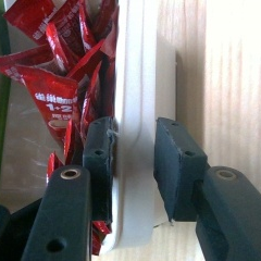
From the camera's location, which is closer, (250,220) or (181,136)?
(250,220)

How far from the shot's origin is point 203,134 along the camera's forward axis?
0.480ft

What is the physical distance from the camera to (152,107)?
99mm

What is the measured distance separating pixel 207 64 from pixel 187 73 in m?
0.019

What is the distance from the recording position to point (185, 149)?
77 millimetres

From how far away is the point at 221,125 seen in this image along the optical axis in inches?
5.30

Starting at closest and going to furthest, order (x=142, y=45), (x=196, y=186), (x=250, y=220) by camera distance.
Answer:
(x=250, y=220), (x=196, y=186), (x=142, y=45)

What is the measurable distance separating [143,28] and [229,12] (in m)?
0.066

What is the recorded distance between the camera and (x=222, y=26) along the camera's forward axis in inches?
5.54

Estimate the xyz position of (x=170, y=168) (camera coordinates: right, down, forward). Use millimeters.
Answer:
(13, 13, 82)

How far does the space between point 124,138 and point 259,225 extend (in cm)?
5.2

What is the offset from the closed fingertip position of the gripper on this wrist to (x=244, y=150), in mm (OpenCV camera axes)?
(54, 8, 8)

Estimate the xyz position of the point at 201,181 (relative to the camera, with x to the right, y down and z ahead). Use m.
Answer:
(0.022, 0.016, 0.075)

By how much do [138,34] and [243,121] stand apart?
67mm

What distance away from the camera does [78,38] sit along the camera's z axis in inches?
4.97

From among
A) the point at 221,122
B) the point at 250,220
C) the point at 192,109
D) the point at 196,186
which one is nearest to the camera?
the point at 250,220

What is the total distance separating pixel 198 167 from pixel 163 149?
0.057 feet

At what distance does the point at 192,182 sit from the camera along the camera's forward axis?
3.00 inches

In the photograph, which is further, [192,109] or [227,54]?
[192,109]

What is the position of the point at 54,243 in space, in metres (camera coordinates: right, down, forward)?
(-0.016, 0.023, 0.048)

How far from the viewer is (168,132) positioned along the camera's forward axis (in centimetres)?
8.9

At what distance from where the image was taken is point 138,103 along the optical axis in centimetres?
9.5

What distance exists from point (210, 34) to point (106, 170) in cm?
11.8

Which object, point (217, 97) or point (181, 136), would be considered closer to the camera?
point (181, 136)

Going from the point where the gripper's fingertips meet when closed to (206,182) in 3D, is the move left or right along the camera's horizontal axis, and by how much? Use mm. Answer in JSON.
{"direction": "right", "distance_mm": 21}

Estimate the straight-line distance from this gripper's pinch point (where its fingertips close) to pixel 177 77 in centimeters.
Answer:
8.4

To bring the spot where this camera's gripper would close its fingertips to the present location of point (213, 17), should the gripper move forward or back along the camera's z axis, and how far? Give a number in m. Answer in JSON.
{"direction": "forward", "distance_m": 0.036}
